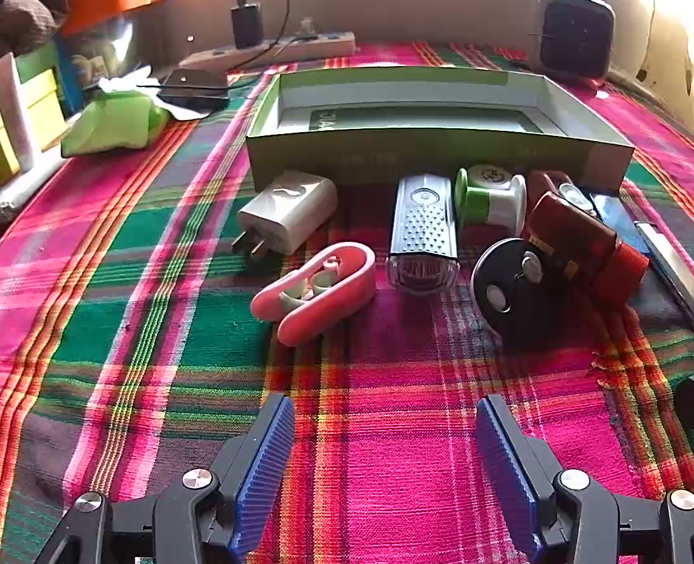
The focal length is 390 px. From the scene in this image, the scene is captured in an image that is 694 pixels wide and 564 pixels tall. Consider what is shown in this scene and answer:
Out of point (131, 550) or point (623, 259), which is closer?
point (131, 550)

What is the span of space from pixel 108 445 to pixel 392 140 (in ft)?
0.632

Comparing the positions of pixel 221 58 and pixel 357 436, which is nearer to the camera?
pixel 357 436

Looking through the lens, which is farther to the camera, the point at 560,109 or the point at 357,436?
the point at 560,109

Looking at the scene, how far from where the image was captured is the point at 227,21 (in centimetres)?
57.6

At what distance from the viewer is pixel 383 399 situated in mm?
127

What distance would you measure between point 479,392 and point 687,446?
9.0 centimetres

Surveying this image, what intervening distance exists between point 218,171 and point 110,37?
1.565 ft

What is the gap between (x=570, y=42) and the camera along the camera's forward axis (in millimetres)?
377

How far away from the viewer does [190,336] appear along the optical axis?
0.152 metres

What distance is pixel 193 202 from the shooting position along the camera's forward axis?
0.736ft

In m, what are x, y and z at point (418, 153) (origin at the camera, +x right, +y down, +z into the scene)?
(0.038, -0.070, 0.202)

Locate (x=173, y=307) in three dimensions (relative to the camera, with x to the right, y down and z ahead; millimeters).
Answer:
(-79, 10, 164)

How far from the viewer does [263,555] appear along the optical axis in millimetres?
91

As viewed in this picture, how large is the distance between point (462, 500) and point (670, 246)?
0.180m

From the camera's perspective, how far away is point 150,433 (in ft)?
0.397

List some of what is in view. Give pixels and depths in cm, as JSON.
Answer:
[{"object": "small fan", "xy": [576, 32], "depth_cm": 36.5}, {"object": "red-capped bottle", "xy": [581, 246], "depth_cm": 14.1}, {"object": "silver torch", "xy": [423, 227], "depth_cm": 15.7}, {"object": "pink earbud case", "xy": [315, 289], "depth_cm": 14.4}, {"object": "power strip", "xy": [277, 54], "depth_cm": 47.4}, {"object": "silver lighter", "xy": [678, 270], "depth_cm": 14.7}]

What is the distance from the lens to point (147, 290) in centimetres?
17.3
